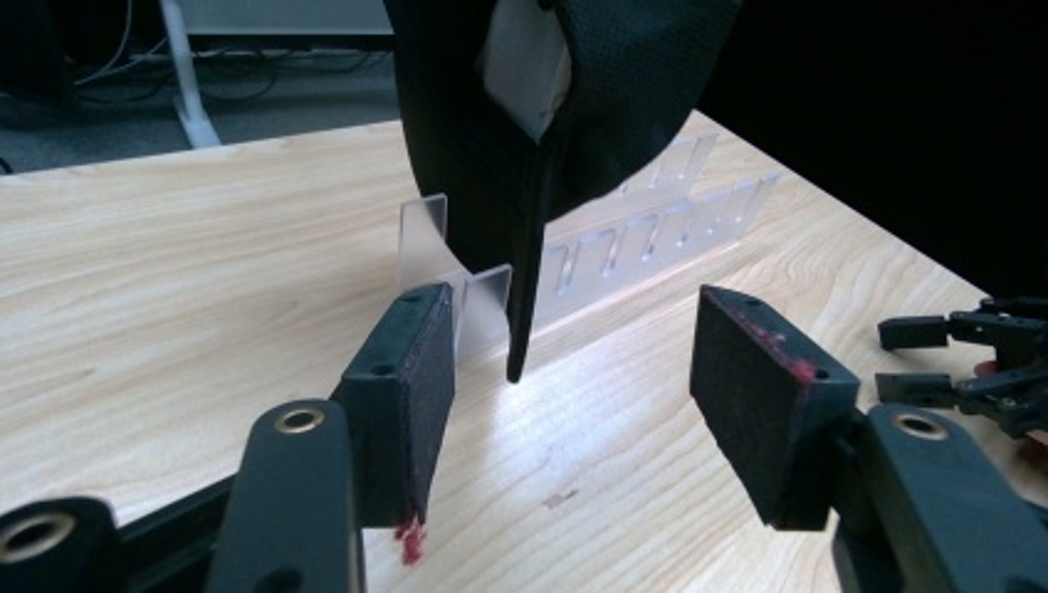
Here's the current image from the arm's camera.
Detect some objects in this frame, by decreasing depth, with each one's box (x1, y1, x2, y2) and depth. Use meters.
- clear acrylic rack: [398, 131, 781, 358]; 0.342 m
- black fabric cap: [386, 0, 739, 383]; 0.136 m

